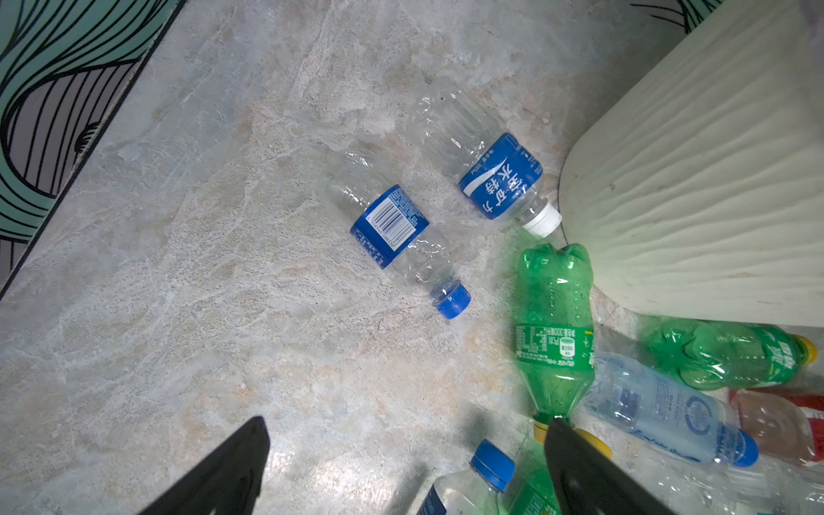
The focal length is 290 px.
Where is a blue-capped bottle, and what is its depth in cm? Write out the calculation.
Pixel: (404, 242)
Edge pixels: (372, 257), (423, 215)
Apparent size = √((423 - 372)² + (257 - 215)²) = 66 px
Real size ≈ 5.2 cm
Distance from the camera = focal length × real size / apparent size = 290 × 5.2 / 66 = 22.8 cm
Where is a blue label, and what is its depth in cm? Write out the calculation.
Pixel: (507, 170)
Edge pixels: (481, 157), (519, 197)
Apparent size = √((519 - 481)² + (197 - 157)²) = 55 px
Real size ≈ 4.6 cm
Distance from the camera = focal length × real size / apparent size = 290 × 4.6 / 55 = 24.3 cm
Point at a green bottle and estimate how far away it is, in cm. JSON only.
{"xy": [553, 315], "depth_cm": 23.7}
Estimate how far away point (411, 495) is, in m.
0.248
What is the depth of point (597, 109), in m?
0.345
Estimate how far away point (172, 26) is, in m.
0.278
